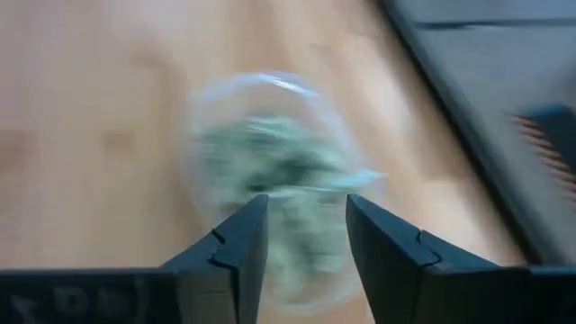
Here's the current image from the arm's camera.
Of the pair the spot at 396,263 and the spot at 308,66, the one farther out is the spot at 308,66.
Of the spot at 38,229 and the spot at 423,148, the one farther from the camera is the spot at 423,148.
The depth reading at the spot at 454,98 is 26.9cm.
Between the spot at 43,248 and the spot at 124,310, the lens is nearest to the spot at 124,310.
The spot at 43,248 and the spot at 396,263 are 19.4cm apart.
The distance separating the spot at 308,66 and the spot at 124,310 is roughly 26.6cm.
